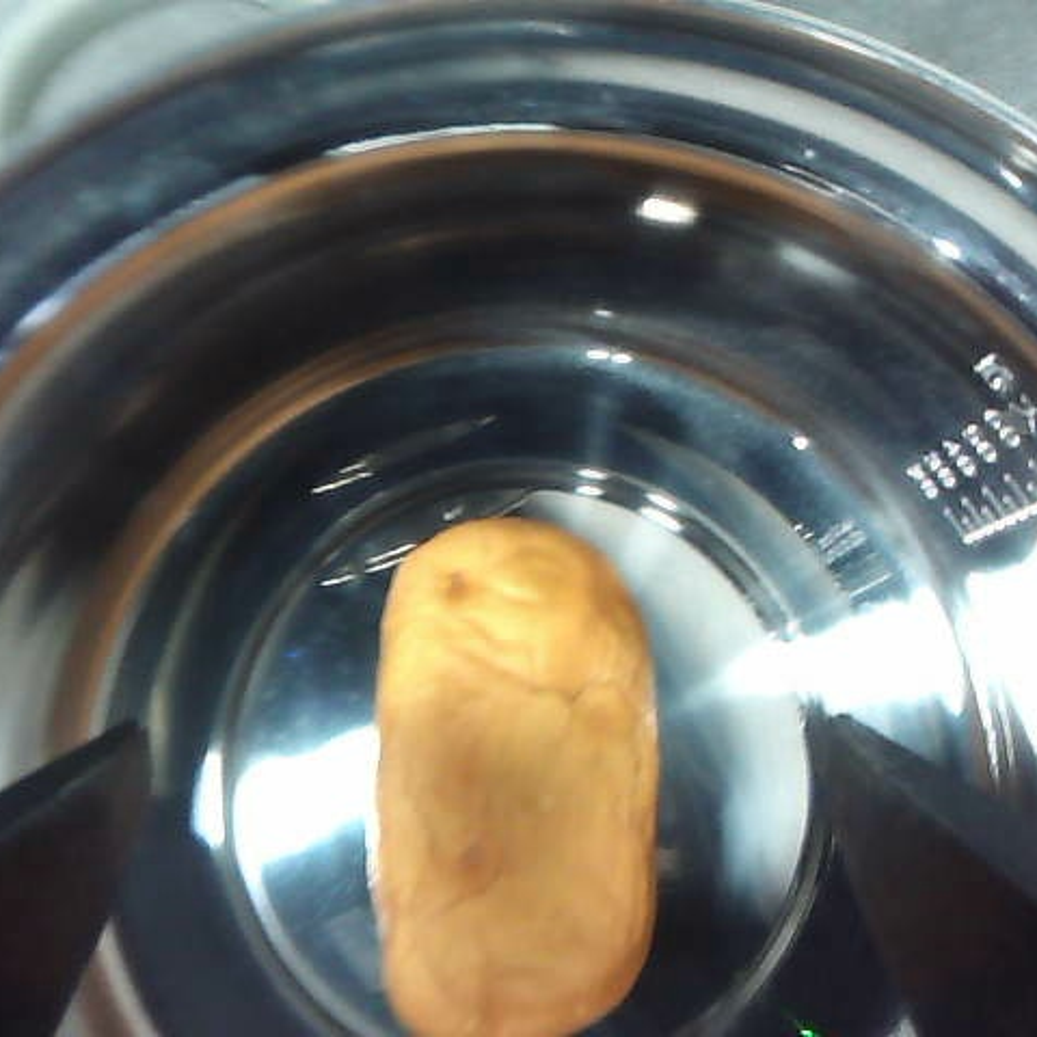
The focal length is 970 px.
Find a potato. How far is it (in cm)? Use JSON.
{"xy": [515, 854], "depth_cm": 15.4}
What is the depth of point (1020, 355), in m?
0.139
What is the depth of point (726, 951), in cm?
20.3
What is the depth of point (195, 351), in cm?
18.1
